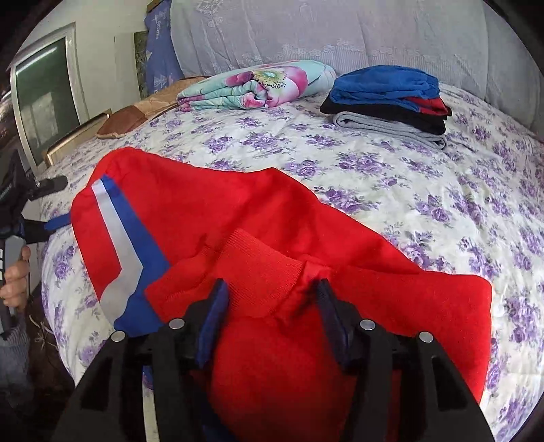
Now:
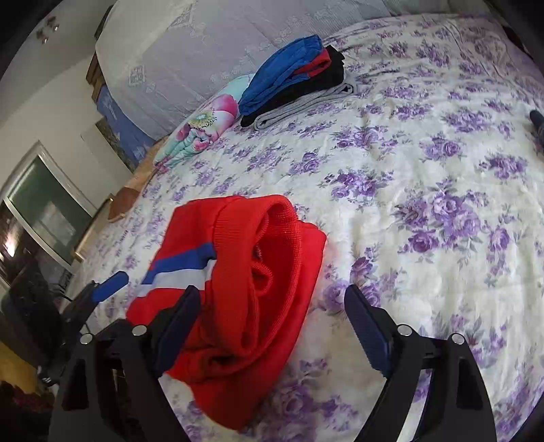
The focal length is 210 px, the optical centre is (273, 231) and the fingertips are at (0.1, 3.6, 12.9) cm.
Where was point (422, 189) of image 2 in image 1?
[517, 290]
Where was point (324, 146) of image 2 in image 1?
[443, 197]
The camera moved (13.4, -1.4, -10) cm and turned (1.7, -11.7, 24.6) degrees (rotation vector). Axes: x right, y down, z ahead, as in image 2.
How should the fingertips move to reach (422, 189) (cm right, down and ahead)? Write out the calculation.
Same point in image 1: (517, 290)
Lens distortion: too large to triangulate
Estimated depth ≈ 13.5 cm
Right of the camera ≈ 12.0 cm
Down from the camera ≈ -3.4 cm
From the fingertips = (right, down, depth) - fingertips = (12.0, -3.4, 13.5) - (0.1, 3.6, 12.9) = (11.9, -7.0, 0.6) cm
Would closing now pinch that exact spot? no
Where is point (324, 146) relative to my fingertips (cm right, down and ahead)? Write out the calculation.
Same point in image 1: (443, 197)
Lens distortion: too large to triangulate
Estimated depth ≈ 24.6 cm
Right of the camera ≈ 6.5 cm
Down from the camera ≈ -10.9 cm
From the fingertips = (right, down, depth) - fingertips = (6.5, -10.9, 24.6) - (0.1, 3.6, 12.9) = (6.4, -14.5, 11.7) cm
Would closing now pinch that exact spot? no
